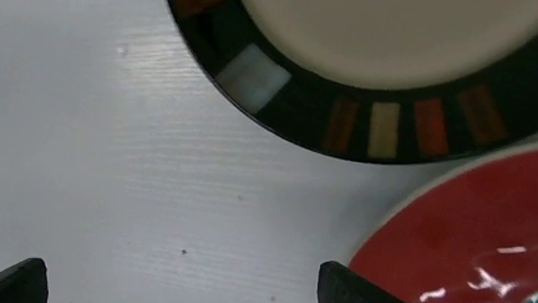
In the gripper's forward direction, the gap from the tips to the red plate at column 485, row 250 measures 0.050 m.
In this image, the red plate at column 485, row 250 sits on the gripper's right.
